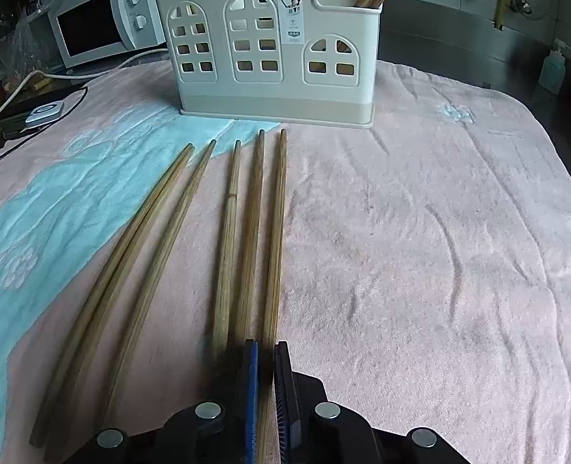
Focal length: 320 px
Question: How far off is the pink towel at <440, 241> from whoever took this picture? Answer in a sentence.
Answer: The pink towel at <440, 241> is at a depth of 16.8 centimetres.

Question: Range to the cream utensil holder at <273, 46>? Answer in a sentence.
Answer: From where the picture was taken, the cream utensil holder at <273, 46> is about 22.5 centimetres away.

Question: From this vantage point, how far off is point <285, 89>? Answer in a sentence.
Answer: From where the picture was taken, point <285, 89> is about 25.2 centimetres away.

